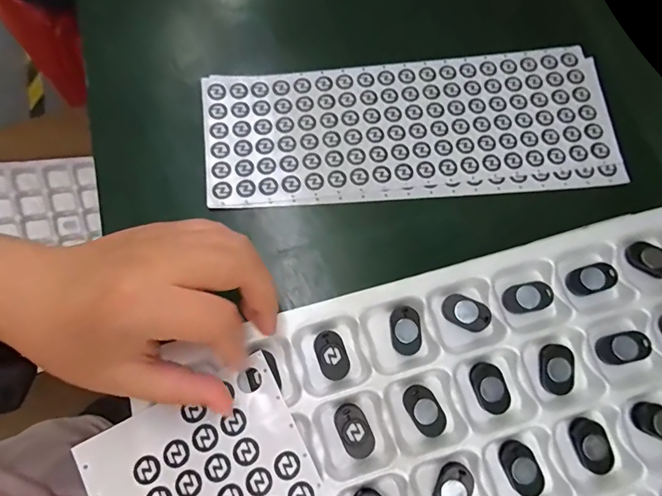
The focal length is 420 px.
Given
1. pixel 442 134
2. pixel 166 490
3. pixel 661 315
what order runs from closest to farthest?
pixel 166 490, pixel 661 315, pixel 442 134

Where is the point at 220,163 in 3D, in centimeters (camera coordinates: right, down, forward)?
(-8.1, -6.2, 30.6)

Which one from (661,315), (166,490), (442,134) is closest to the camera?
(166,490)

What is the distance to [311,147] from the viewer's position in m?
0.312

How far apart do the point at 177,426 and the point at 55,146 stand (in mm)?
679

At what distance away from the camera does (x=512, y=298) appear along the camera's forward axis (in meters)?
0.261

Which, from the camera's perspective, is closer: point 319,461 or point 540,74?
point 319,461

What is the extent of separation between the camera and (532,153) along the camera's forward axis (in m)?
0.312

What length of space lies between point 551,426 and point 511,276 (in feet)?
0.290

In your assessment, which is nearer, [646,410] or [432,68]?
[646,410]

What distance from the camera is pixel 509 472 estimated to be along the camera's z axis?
0.231m

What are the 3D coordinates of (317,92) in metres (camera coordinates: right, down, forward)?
(-0.011, -0.121, 0.324)

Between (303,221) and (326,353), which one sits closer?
(326,353)

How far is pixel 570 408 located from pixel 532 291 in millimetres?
68

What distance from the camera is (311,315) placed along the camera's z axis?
251 millimetres

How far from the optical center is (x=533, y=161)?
12.24 inches

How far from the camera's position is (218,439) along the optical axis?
227 mm

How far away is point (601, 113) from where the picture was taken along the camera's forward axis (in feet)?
1.048

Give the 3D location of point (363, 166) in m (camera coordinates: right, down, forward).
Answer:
(0.024, -0.060, 0.309)

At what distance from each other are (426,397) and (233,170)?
0.202m

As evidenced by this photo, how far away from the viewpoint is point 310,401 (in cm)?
23.7

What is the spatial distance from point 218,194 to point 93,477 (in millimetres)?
183

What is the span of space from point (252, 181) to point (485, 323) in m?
0.185
